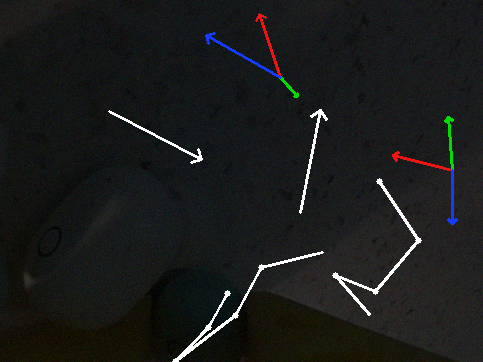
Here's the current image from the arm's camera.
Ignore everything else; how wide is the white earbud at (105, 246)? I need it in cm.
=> 1.7 centimeters or so.
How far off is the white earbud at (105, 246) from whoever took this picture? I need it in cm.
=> I'd say 6.6 centimeters.
